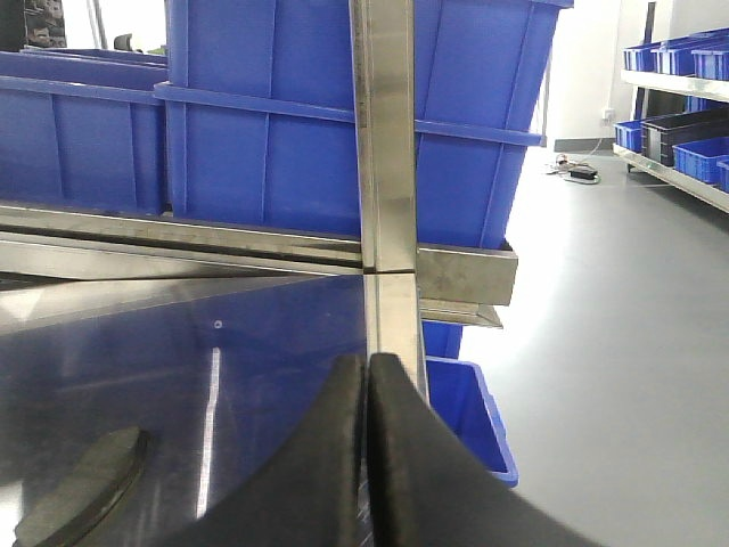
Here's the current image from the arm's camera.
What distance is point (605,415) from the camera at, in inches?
Around 71 inches.
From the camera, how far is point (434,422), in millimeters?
It's 91 millimeters away.
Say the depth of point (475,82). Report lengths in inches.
26 inches.
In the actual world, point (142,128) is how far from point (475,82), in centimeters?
Roughly 43 centimeters in a straight line.
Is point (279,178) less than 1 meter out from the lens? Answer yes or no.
Yes.
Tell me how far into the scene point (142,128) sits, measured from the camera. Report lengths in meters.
Roughly 0.73 meters.
